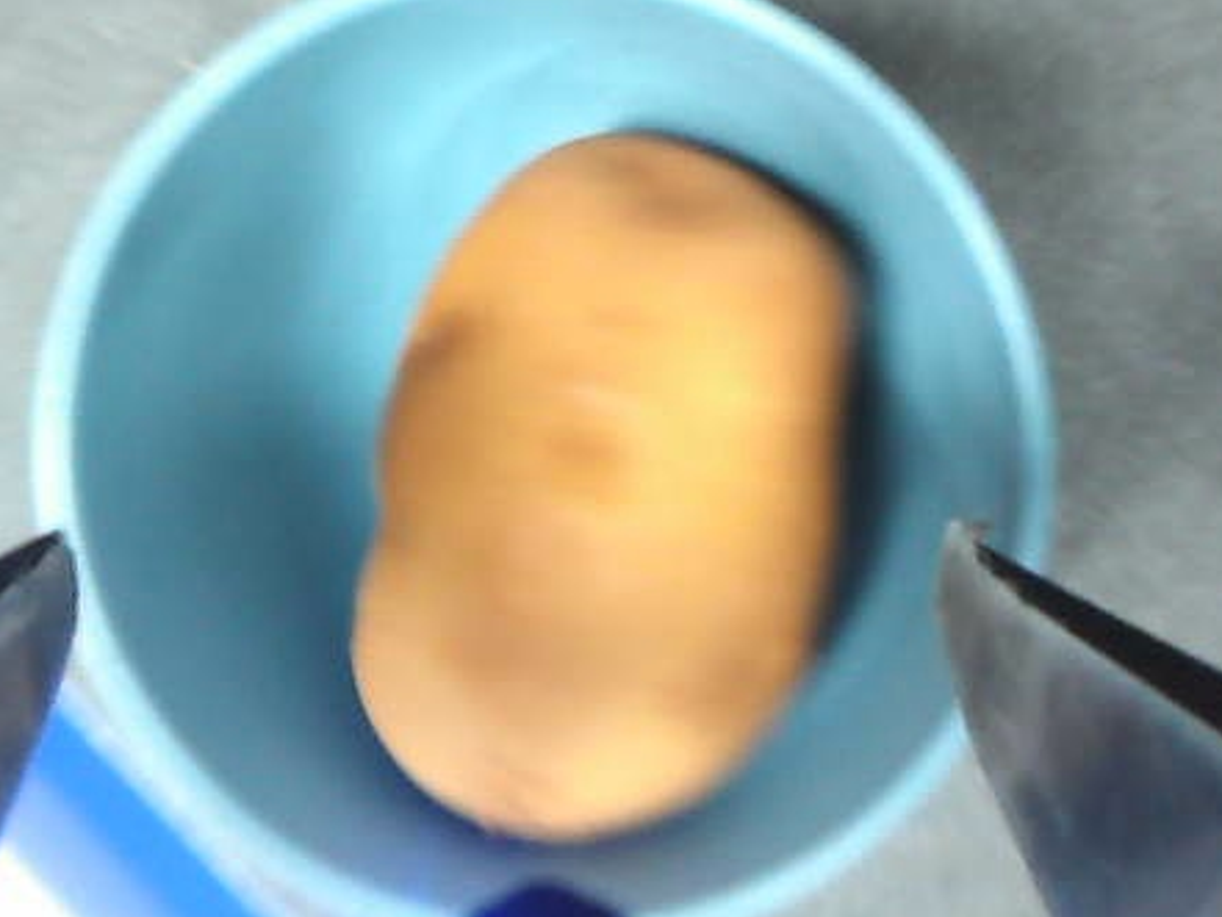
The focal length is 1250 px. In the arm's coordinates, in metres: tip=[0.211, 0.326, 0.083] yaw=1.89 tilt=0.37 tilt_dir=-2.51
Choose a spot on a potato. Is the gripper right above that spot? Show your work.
Potato: pixel (605, 477)
Going straight down, the gripper lands at: (577, 473)
Gap right in the image ≈ 0.007 m
Gap up in the image ≈ 0.007 m
Image right, in the arm's axes = (cos(yaw), sin(yaw)) = (cos(1.89), sin(1.89)) = (-0.314, 0.949)
Image up, in the arm's axes = (-sin(yaw), cos(yaw)) = (-0.949, -0.314)
Move = gap right · image right + gap up · image up = 0.007 · (-0.314, 0.949) + 0.007 · (-0.949, -0.314) = (-0.009, 0.004) m
New position = tip + move = (0.211, 0.326) + (-0.009, 0.004) = (0.202, 0.330) m
Distance to move = √((-0.009)² + 0.004²) = 0.010 m
Lined up (within 0.02 m)? 0.010 < 0.02, so yes
